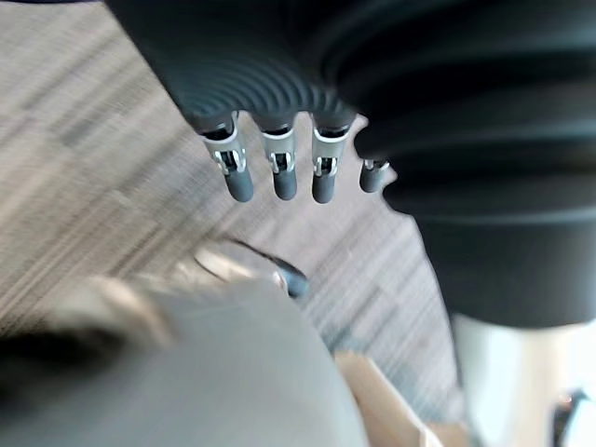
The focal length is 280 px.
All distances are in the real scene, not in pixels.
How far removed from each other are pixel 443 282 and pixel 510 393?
58mm

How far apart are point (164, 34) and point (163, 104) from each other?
61.4 centimetres

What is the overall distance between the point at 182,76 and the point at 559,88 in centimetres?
8.4

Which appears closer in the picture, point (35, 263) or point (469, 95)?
point (469, 95)

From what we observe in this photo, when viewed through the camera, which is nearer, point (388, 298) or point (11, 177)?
point (11, 177)

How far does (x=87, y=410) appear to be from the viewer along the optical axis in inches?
5.48

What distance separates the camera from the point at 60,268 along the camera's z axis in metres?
0.517

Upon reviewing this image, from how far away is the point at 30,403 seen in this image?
128mm

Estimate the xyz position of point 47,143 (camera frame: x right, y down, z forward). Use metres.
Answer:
(-0.477, -0.163, 0.520)

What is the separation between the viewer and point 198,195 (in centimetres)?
59.2

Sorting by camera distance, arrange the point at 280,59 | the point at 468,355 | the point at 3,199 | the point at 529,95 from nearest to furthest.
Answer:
the point at 529,95, the point at 280,59, the point at 468,355, the point at 3,199

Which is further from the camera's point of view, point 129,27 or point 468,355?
point 468,355

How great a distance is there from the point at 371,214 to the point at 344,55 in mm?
670

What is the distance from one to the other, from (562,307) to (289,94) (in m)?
0.086

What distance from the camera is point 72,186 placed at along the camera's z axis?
528mm

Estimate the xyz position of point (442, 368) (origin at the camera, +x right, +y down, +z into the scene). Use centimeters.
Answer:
(37.2, 37.0, 76.7)

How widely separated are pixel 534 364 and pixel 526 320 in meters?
0.038

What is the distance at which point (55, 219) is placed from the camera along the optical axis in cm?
51.8

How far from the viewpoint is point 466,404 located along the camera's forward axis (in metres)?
0.114

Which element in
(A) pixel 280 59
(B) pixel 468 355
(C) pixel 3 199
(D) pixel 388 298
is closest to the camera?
(A) pixel 280 59

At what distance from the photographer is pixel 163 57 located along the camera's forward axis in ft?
0.236

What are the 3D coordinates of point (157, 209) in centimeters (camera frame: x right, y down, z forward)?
(-29.9, -4.7, 57.0)

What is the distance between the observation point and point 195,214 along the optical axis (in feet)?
1.929
